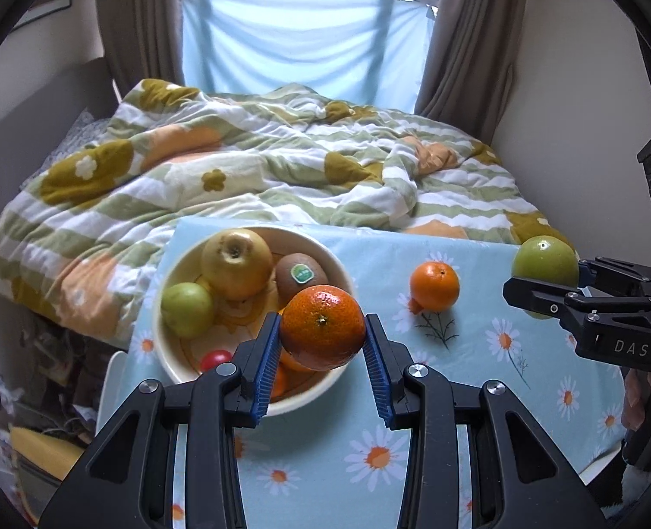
How far away from the viewer does the kiwi @ (301, 275) sit? Use a full sentence.
The camera sees the kiwi @ (301, 275) at a depth of 9.7 in.
Depth of the rumpled striped duvet @ (260, 161) from the viewer? Use a full sentence.
The distance between the camera and the rumpled striped duvet @ (260, 161) comes out to 25.7 in.
How far is it from the small table @ (497, 359) over to the rumpled striped duvet @ (260, 161)? Use a full sentence.
The distance from the small table @ (497, 359) to the rumpled striped duvet @ (260, 161) is 26.4 in.
Pick the nearer of the mandarin @ (323, 327) and the small green fruit @ (188, 308). Use a full sentence.
Between the mandarin @ (323, 327) and the small green fruit @ (188, 308), the lens is nearest to the mandarin.
I'm wondering how far the yellow apple @ (237, 262) is from the kiwi @ (301, 275). Use a full sentence.
From the kiwi @ (301, 275) to the yellow apple @ (237, 262) it is 2.4 in.
Need the closer of the small table @ (497, 359) and the cream bowl @ (165, 347) to the camera. Use a full sentence.
For the small table @ (497, 359) versus the cream bowl @ (165, 347), closer to the camera is the cream bowl.
